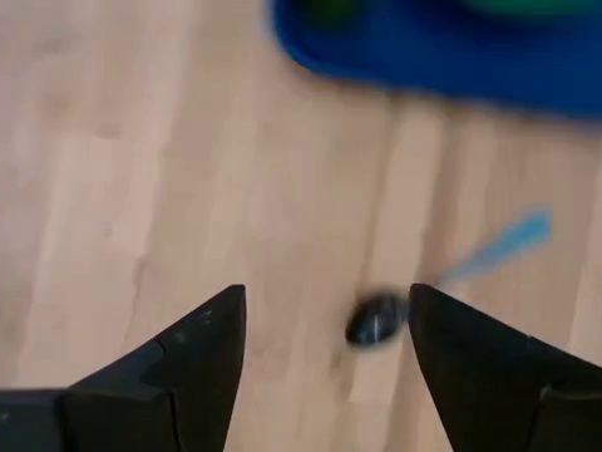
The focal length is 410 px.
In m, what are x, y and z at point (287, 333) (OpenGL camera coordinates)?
(-0.012, -0.092, -0.349)

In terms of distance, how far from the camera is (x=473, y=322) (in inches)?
3.08

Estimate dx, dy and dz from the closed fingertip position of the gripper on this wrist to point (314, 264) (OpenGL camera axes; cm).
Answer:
(0.3, -1.3, -24.1)

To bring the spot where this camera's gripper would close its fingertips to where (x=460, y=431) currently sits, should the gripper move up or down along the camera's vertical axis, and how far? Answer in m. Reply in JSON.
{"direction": "down", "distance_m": 0.021}

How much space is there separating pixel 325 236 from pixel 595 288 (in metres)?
0.236

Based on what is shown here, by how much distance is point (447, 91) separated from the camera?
1.091 feet

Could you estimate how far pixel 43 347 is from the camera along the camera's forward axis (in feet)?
1.152

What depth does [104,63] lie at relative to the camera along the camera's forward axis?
1.171 feet

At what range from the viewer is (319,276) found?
1.148ft

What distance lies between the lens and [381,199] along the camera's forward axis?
351 mm

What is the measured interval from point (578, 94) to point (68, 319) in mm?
485

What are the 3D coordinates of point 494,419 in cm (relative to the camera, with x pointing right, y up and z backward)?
(3.3, -3.3, -6.9)

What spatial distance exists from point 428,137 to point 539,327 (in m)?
0.189

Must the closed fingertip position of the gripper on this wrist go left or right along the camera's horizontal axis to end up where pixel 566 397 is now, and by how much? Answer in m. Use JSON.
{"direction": "right", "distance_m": 0.026}

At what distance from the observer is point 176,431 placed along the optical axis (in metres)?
0.056

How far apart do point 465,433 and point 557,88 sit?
367 millimetres

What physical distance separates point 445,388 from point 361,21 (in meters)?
0.343

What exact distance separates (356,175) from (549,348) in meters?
0.293

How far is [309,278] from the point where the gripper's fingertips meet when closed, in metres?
0.242

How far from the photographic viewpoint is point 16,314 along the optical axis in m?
0.352

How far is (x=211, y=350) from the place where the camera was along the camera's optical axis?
0.069m

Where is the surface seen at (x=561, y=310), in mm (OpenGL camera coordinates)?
(223, -73, -348)
